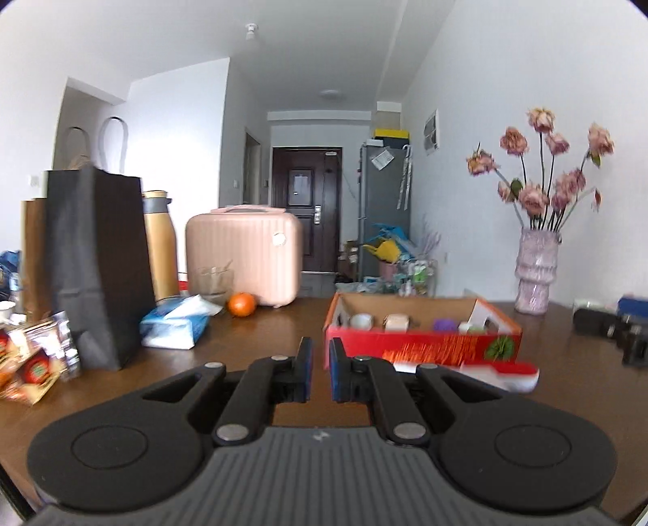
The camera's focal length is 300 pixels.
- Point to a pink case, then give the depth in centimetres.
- <247, 254>, 72.6 centimeters
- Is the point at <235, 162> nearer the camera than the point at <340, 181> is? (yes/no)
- yes
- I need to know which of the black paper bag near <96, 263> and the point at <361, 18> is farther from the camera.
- the point at <361, 18>
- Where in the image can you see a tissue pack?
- <177, 323>
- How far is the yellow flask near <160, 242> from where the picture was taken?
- 73.0 centimeters
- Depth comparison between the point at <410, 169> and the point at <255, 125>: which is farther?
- the point at <255, 125>
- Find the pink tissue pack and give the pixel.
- pink tissue pack not visible
